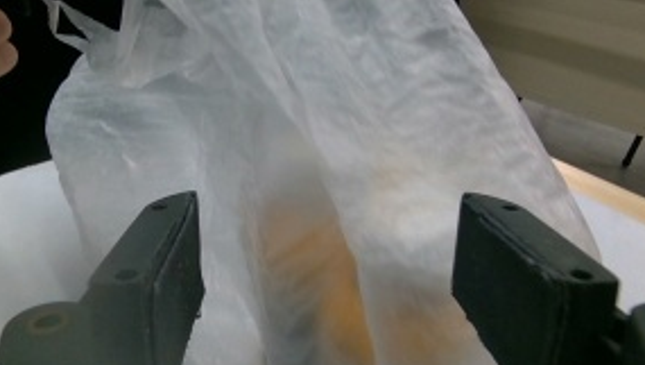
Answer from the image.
Query: I need to know which is nearer the camera, the point at (630, 155) or the point at (566, 30). Answer in a sentence.
Result: It looks like the point at (566, 30) is nearer.
Query: Who's closer to the camera, the point at (46, 279) or the point at (118, 268)? Answer in a sentence.
Result: The point at (118, 268) is the nearer one.
Query: Please tell me the depth of the point at (62, 316) as seen from the camera. Tell me briefly.
Result: Estimated at 6.2 cm.
Query: farther from camera: the point at (523, 48) or the point at (116, 313)? Tell me briefly.
Result: The point at (523, 48), I'd say.
